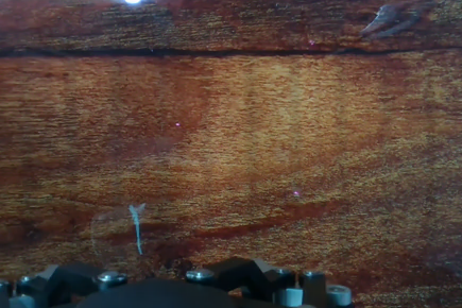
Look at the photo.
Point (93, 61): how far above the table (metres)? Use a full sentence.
Relative to the table, the height of point (93, 61) is 0.000 meters.
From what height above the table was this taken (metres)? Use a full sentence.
The lens's height over the table is 0.417 meters.
